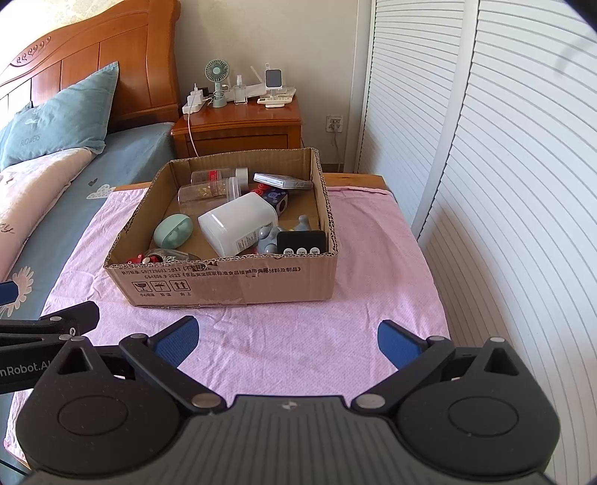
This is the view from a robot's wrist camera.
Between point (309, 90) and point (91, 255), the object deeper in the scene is point (309, 90).
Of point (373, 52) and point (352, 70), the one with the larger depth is point (352, 70).
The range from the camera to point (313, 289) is 287mm.
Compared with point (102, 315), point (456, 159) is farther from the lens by 189mm.
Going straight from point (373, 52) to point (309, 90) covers 360mm.
